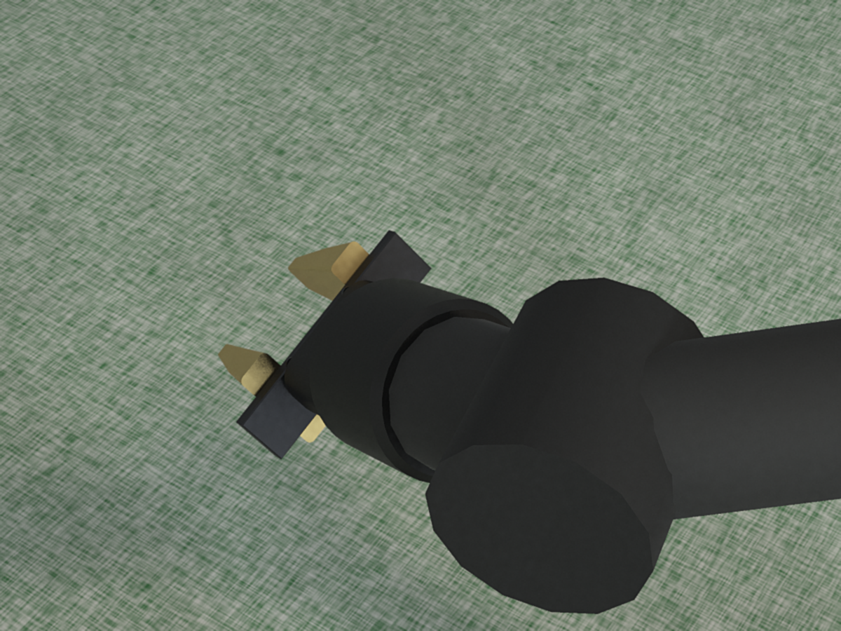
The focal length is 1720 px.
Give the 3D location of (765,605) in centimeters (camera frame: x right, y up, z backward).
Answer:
(21.1, -17.7, -105.0)

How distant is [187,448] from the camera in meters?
1.125

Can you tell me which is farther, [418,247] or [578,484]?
[418,247]

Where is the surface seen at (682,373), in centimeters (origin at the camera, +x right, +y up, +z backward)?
(7.5, -1.6, -48.9)

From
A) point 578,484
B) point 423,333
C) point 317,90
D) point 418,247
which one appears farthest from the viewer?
point 317,90

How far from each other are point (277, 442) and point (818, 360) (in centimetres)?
23.1

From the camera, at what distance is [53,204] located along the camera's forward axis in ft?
4.262

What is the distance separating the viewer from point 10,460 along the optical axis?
1.112 m

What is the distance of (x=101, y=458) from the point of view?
3.661 feet

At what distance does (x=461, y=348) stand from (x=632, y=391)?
71mm

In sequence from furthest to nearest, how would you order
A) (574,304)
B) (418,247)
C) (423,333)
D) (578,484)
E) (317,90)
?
(317,90)
(418,247)
(423,333)
(574,304)
(578,484)

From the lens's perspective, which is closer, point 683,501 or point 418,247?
point 683,501

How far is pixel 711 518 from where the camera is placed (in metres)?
1.098

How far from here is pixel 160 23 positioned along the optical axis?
4.851ft

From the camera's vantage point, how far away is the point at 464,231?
1294 mm

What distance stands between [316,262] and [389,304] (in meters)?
0.097

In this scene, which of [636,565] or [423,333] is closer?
[636,565]

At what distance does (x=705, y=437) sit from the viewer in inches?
18.96

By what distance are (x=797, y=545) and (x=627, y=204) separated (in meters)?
0.342

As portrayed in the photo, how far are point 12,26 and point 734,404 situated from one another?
1.111 m

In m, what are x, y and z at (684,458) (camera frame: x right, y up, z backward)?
(0.074, -0.040, -0.483)

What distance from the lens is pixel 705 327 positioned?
4.027 ft

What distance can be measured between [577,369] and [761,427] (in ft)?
0.176
